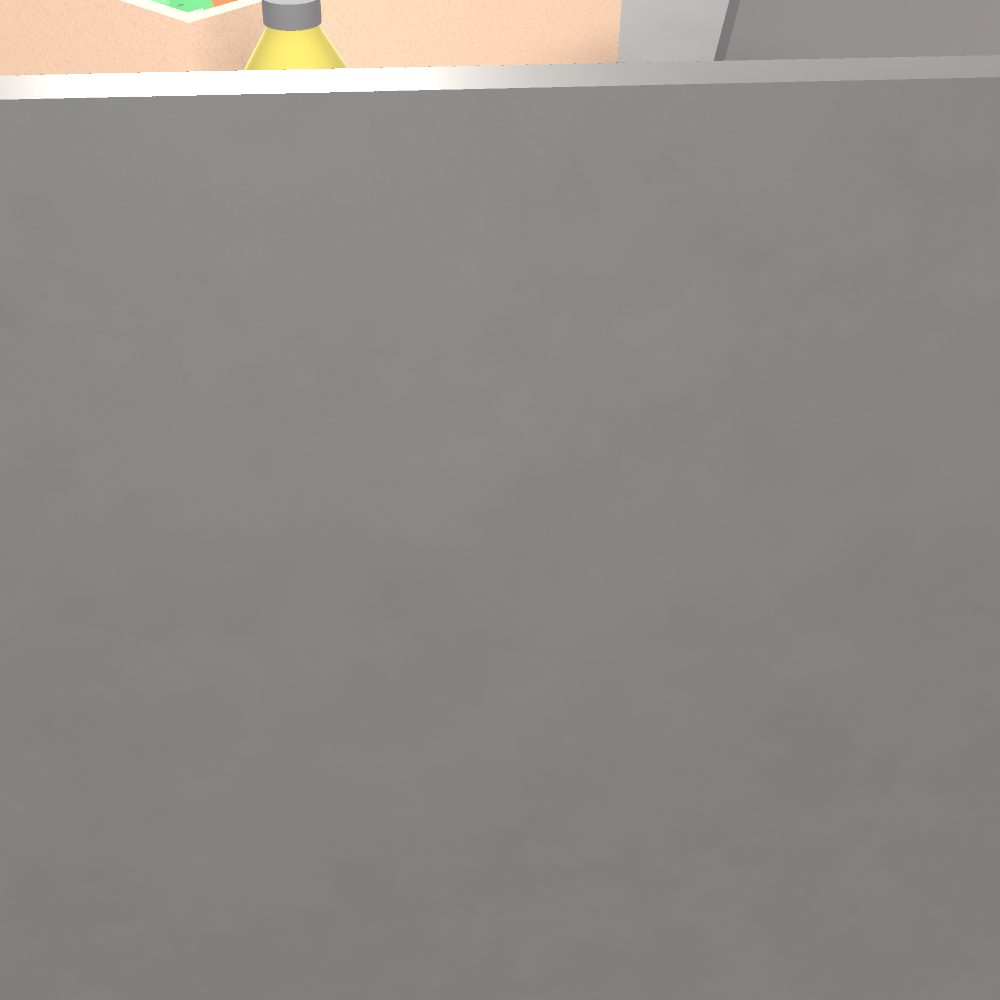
> Determine the distance from the point at <605, 32> to the point at <192, 8>.
Options: 4.7 cm | 16.2 cm | 8.7 cm | 29.9 cm
29.9 cm
> Determine the distance from the point at <741, 352> to the point at <368, 231>.
Options: 28.7 cm | 126.7 cm | 60.3 cm | 13.7 cm
13.7 cm
> Determine the distance from the point at <928, 698> to the point at <765, 80>.
Options: 19.7 cm | 13.1 cm | 29.8 cm
29.8 cm
> Quick one: depth of the point at <368, 231>?
Options: 41.4 cm | 62.0 cm
41.4 cm
